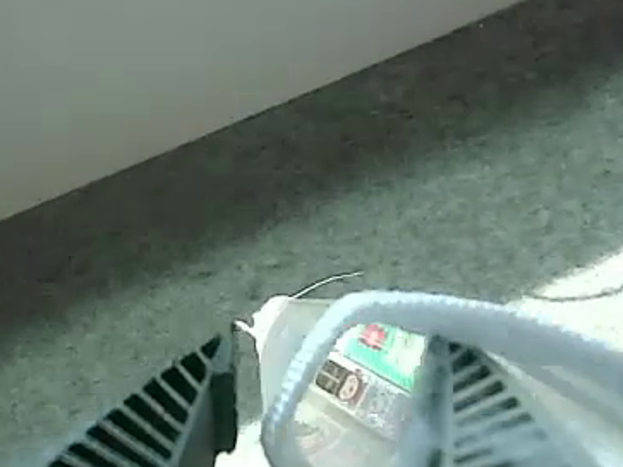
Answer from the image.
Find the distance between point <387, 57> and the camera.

around 61.6 cm

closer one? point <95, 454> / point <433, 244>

point <95, 454>

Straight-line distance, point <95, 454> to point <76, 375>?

around 36.8 cm

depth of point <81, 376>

around 44.4 cm

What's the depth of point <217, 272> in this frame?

around 48.3 cm

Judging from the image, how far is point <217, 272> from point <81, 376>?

around 10.3 cm

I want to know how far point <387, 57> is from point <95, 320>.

around 30.8 cm

